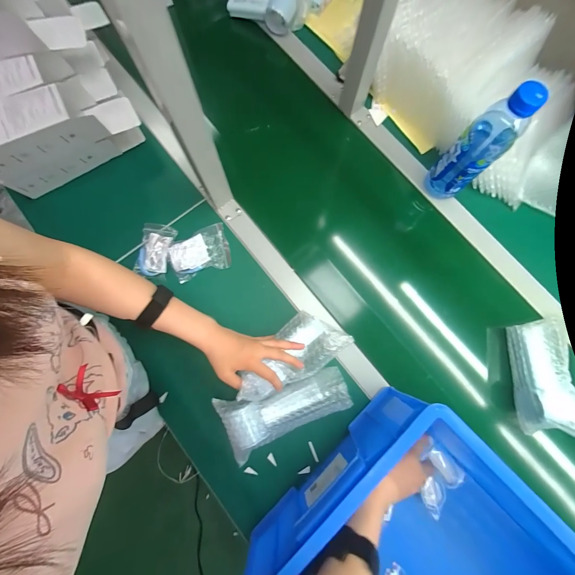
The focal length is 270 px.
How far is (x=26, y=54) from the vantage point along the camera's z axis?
42.3 centimetres

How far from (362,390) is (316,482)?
6.23 inches

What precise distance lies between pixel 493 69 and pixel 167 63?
1.759 ft

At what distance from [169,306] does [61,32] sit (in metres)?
0.477

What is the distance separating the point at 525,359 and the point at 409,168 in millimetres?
412

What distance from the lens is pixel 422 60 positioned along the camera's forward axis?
481mm

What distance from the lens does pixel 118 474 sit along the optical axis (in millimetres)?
1070

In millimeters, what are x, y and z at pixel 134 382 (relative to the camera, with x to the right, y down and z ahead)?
(-229, 143, 408)

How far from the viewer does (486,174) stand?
513mm

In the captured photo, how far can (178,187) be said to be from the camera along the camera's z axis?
0.545 m

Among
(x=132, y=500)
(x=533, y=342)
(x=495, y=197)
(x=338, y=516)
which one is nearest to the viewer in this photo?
(x=338, y=516)

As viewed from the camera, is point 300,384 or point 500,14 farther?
point 500,14

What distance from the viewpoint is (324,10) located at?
631mm

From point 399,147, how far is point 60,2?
0.675 meters

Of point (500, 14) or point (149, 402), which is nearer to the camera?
point (149, 402)

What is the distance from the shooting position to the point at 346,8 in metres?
0.634

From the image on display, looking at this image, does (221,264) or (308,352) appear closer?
(308,352)

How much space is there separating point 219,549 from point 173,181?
4.326ft

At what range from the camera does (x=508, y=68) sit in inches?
18.16

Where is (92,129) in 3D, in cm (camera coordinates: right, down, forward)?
(-32.1, -26.1, 44.9)

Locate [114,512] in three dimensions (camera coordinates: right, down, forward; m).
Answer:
(-0.647, 0.842, 1.018)

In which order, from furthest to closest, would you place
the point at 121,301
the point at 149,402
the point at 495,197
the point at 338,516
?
the point at 495,197 → the point at 149,402 → the point at 121,301 → the point at 338,516

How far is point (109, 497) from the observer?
1.037m
